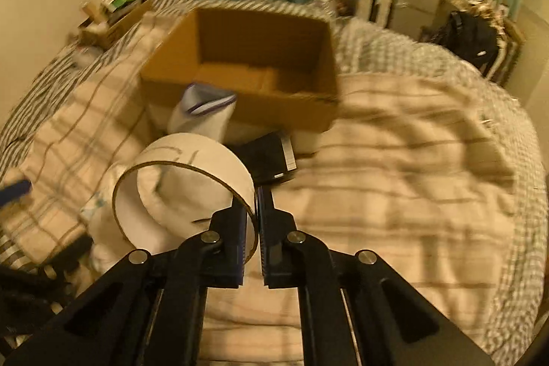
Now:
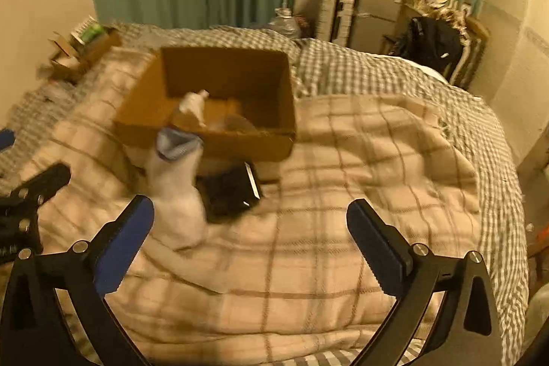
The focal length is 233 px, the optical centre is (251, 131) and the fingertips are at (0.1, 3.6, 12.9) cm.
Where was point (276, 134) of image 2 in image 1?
[317, 100]
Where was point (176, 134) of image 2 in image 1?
[206, 92]
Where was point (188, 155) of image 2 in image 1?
[218, 113]
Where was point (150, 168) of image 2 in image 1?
[173, 124]
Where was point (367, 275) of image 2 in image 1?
[404, 269]
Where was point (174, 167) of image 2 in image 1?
[200, 126]
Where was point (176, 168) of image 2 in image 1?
[203, 127]
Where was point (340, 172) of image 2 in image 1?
[379, 153]
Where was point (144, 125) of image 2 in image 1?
[172, 81]
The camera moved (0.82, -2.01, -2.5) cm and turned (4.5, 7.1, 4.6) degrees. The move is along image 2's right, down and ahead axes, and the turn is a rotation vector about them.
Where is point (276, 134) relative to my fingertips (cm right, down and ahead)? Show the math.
Match in image 1: (317, 100)
Lens distortion: too large to triangulate
Depth ≈ 24.2 cm
Right of the camera = (x − centre x) × depth / focal length = (276 − 251) × 24.2 / 233 = 2.6 cm
Down from the camera = (y − centre y) × depth / focal length = (134 − 131) × 24.2 / 233 = 0.3 cm
From the fingertips = (right, down, depth) − fingertips = (2.6, 0.3, 24.2) − (0.1, 3.6, 12.9) = (2.5, -3.3, 11.3) cm
Is that point where the fingertips would close? no
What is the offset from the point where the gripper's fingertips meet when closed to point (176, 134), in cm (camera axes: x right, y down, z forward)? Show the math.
Match in image 1: (206, 92)
Lens distortion: too large to triangulate
Depth ≈ 22.4 cm
Right of the camera ≈ -7.5 cm
Down from the camera ≈ 0.4 cm
From the fingertips = (right, down, depth) − fingertips = (-7.5, 0.4, 22.4) − (0.1, 3.6, 12.9) = (-7.6, -3.2, 9.5) cm
Is that point where the fingertips would close? no
